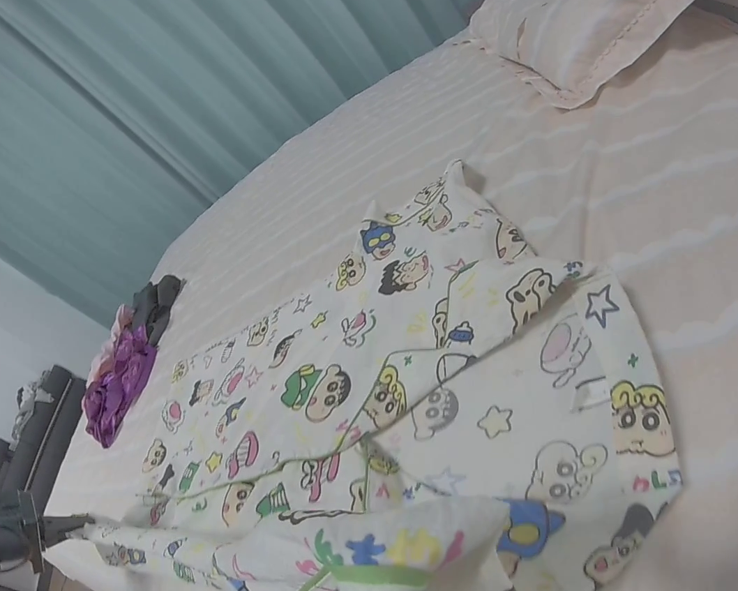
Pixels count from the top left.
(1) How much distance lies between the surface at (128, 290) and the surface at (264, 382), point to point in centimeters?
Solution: Around 234.2 cm.
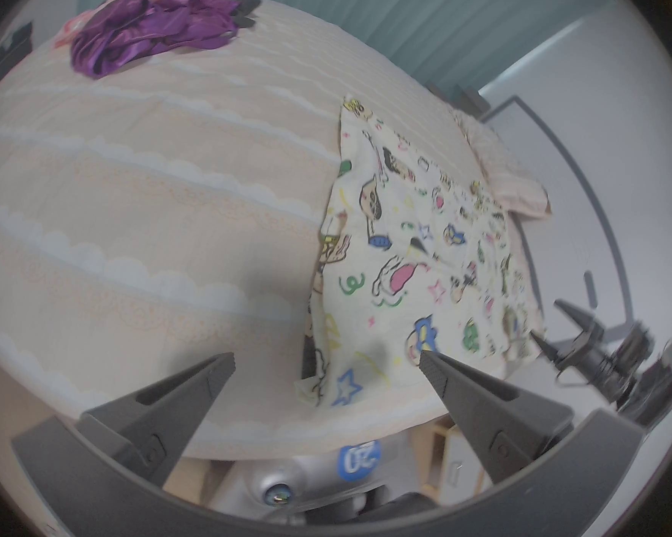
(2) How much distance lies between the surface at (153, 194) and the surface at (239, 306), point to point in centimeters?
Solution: Around 9.2 cm.
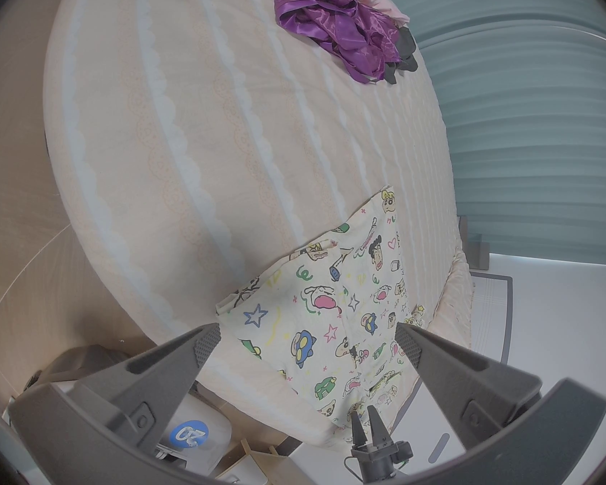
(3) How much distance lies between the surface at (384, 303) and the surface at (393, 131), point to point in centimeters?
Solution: Around 37.4 cm.
